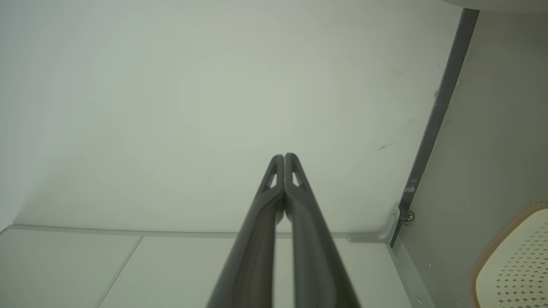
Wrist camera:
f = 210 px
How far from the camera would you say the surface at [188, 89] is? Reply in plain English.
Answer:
About 70.9 cm from the camera.
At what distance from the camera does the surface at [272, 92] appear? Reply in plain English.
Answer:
Approximately 70.7 cm.
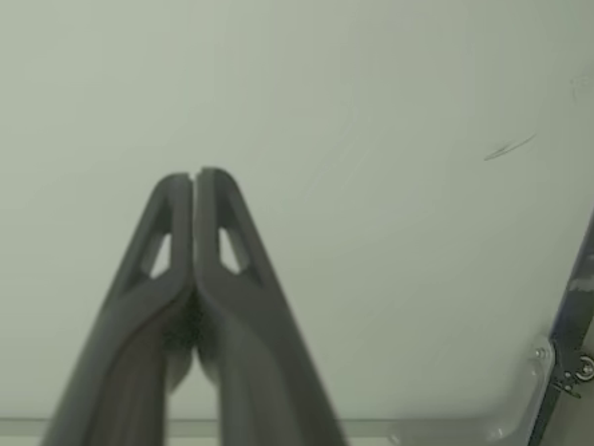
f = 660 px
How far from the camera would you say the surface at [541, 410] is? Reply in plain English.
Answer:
About 112.0 cm from the camera.
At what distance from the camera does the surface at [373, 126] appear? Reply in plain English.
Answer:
Approximately 83.4 cm.
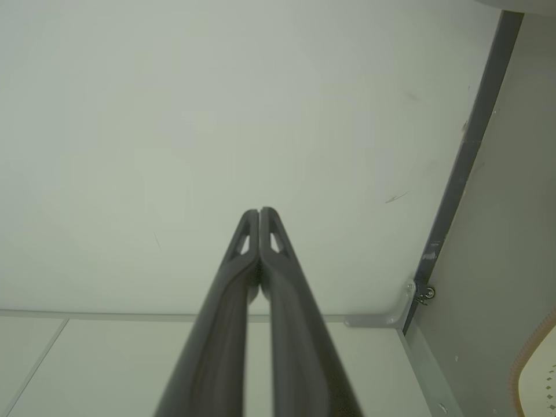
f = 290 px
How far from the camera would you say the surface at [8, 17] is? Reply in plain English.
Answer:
About 55.6 cm from the camera.
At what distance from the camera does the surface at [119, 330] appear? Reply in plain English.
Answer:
Approximately 97.0 cm.
